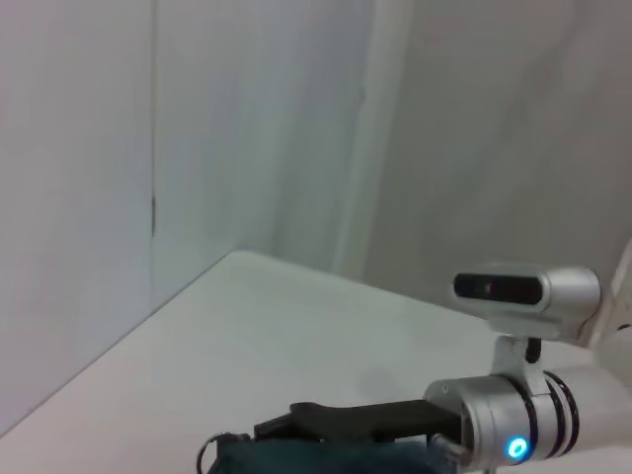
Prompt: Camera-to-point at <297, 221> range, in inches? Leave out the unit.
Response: 41.2

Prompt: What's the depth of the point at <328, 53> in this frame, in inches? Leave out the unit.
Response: 37.1

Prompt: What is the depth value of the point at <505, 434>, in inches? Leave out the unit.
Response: 14.8

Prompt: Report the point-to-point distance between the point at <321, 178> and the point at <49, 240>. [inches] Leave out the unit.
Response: 26.0

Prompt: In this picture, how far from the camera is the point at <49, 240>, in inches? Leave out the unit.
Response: 19.1

